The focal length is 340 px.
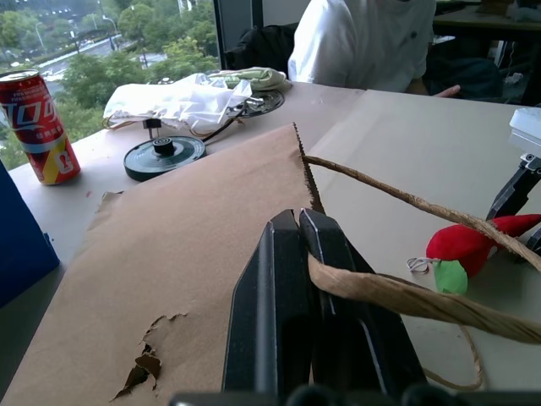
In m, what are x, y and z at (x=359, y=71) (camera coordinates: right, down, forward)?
(0.234, -0.350, 0.849)

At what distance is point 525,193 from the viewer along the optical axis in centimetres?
28.0

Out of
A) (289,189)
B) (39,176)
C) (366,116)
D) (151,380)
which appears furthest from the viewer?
(366,116)

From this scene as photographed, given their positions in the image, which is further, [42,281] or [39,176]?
[39,176]

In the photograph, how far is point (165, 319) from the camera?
0.377 ft

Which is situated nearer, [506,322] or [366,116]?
[506,322]

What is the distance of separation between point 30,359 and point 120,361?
0.054 metres

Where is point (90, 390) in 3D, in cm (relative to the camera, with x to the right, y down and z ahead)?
(-5.7, 5.9, 10.7)

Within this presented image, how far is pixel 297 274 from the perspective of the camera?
0.210 feet

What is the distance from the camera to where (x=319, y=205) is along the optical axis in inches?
4.75

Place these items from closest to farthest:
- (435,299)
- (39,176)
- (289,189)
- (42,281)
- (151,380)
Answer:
(435,299) < (151,380) < (289,189) < (42,281) < (39,176)

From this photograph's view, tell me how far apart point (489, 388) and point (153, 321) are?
20.7cm

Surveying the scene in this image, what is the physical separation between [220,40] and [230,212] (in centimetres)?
107.6

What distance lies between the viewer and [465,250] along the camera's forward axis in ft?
0.821

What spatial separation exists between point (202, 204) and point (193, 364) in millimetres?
79

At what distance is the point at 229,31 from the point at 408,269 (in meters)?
1.029

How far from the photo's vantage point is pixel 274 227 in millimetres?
80

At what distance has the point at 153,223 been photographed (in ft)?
0.551

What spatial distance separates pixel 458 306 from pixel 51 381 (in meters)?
0.135

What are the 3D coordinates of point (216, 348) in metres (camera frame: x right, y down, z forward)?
(-0.015, 0.041, 0.097)

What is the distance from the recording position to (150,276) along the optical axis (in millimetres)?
137

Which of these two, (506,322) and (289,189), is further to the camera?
(289,189)

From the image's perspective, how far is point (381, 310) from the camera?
5.9 centimetres
